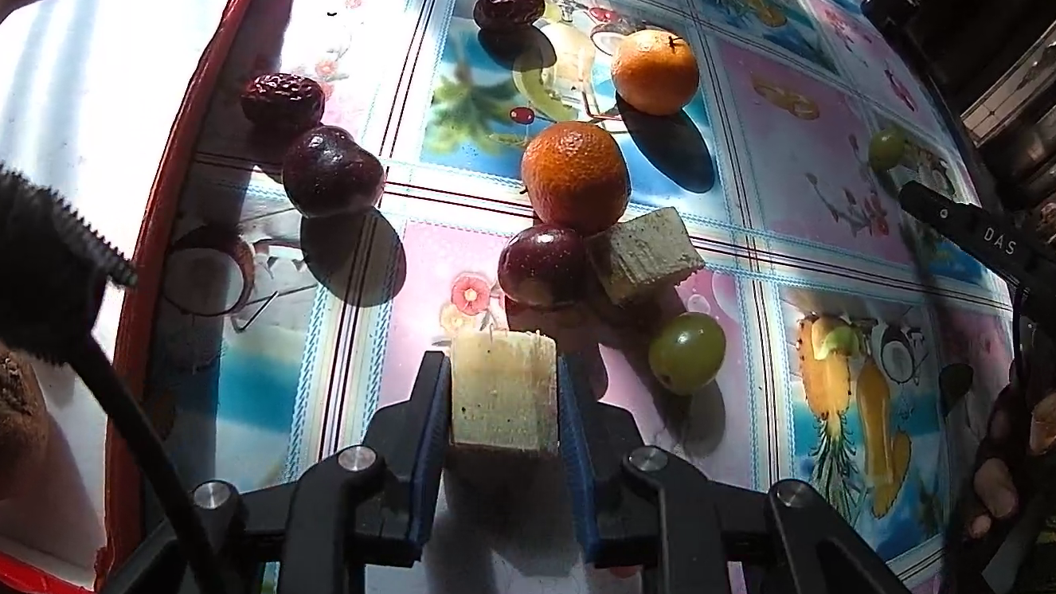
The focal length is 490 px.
In a left-to-right mirrored copy of this picture, which half holds the green grape near x=687, y=353: left or right?
left
If the photo were a map with north at the top, would the green grape near x=687, y=353 be south of the dark cherry near x=541, y=263?
yes
